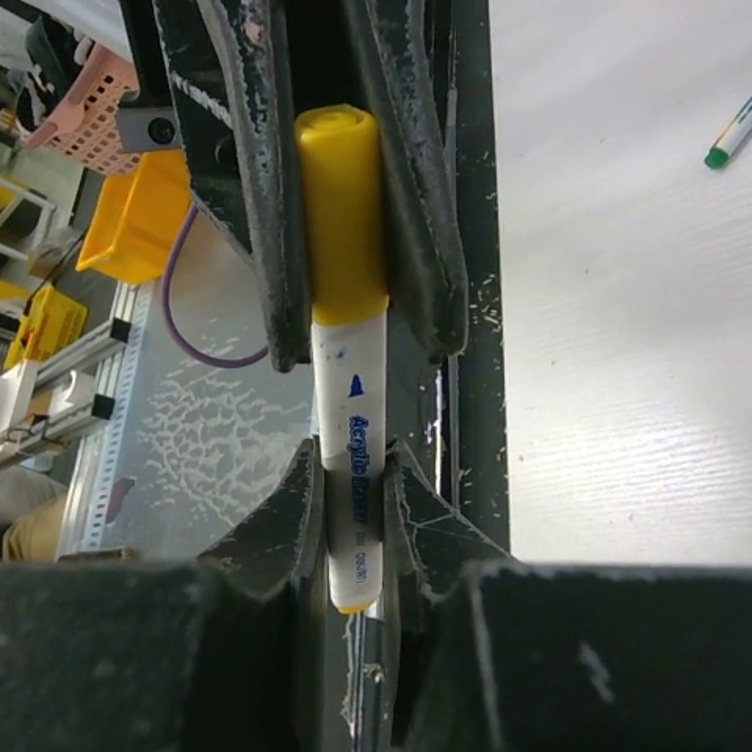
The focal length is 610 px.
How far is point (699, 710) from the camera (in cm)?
3.0
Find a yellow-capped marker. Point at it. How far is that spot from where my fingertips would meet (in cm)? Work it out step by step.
Where the fingertips would meet: pixel (358, 447), depth ≈ 14.9 cm
Yellow-capped marker: pixel (337, 137), depth ≈ 7.8 cm
Ahead = object depth − fingertip depth = 7.8 − 14.9 = -7.1 cm
Right of the fingertips ≈ -0.2 cm
Down from the fingertips ≈ -4.8 cm
Straight-line distance = √(ahead² + right² + down²) = √((-7.1)² + (-0.2)² + (-4.8)²) = 8.6 cm
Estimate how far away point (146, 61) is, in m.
0.136
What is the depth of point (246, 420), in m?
0.556
